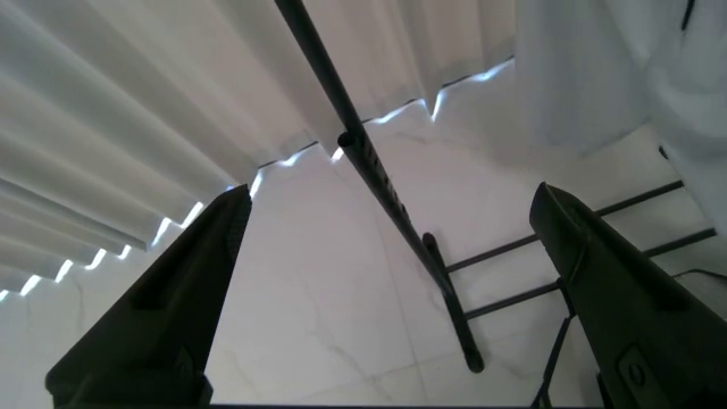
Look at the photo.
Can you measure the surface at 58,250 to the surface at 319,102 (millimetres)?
1280 millimetres
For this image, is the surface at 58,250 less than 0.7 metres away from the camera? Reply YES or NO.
NO
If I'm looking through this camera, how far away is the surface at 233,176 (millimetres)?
1460 millimetres
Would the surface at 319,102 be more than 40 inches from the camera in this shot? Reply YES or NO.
YES
